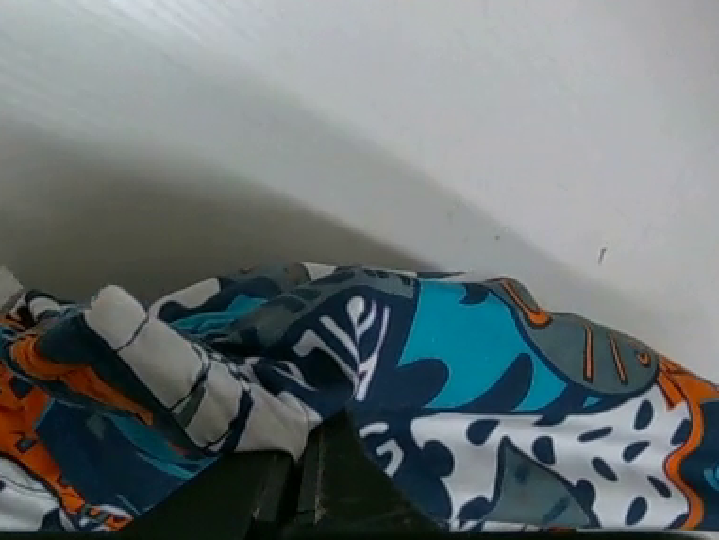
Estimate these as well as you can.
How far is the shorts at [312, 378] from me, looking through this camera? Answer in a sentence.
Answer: Seen from the camera, the shorts at [312, 378] lies at a depth of 130 mm.
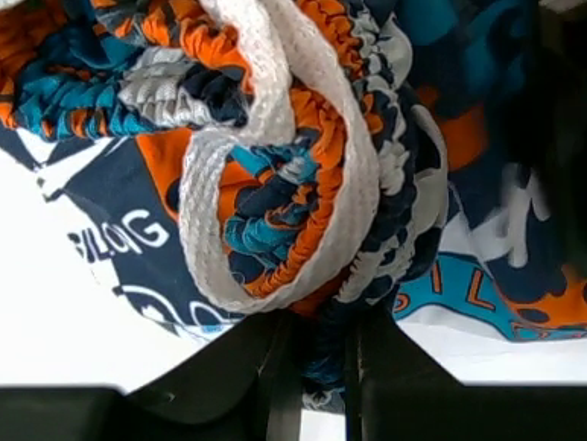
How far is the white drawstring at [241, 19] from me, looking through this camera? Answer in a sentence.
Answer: Seen from the camera, the white drawstring at [241, 19] lies at a depth of 98 mm.
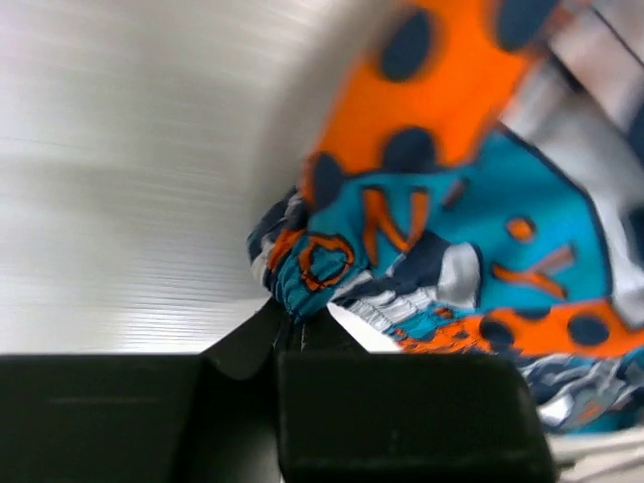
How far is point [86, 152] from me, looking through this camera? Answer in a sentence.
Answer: Seen from the camera, point [86, 152] lies at a depth of 95 mm.
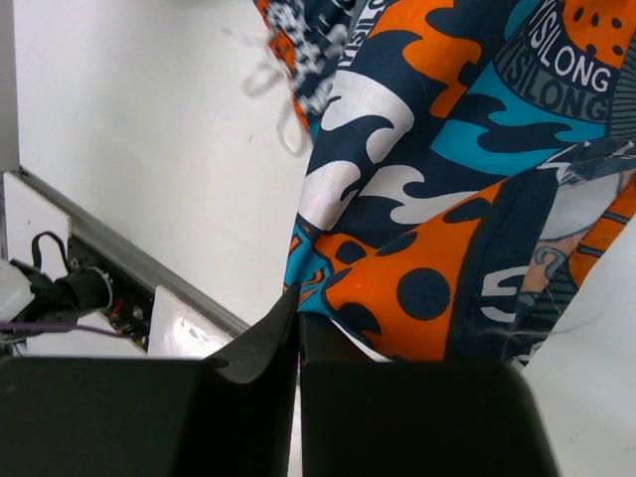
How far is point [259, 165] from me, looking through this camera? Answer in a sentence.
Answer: Seen from the camera, point [259, 165] lies at a depth of 383 mm.
